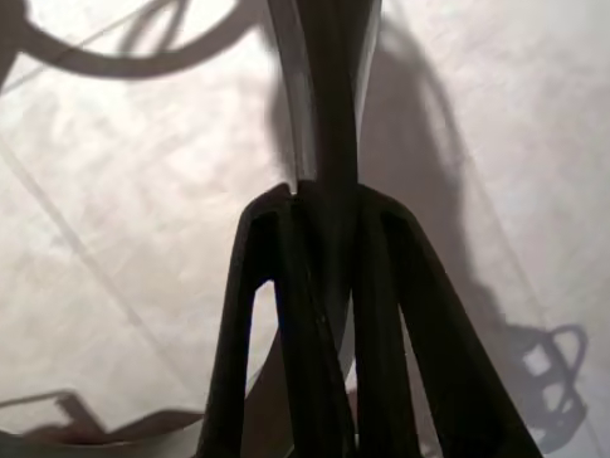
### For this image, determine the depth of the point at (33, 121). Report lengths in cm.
60.1

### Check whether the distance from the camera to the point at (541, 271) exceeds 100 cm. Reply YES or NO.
NO.

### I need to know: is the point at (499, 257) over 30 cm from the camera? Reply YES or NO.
YES.

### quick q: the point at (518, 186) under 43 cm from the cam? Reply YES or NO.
NO.

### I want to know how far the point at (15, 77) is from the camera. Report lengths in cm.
58.4

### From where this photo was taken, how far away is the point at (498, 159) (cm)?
64.8

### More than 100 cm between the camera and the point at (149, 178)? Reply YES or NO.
NO.

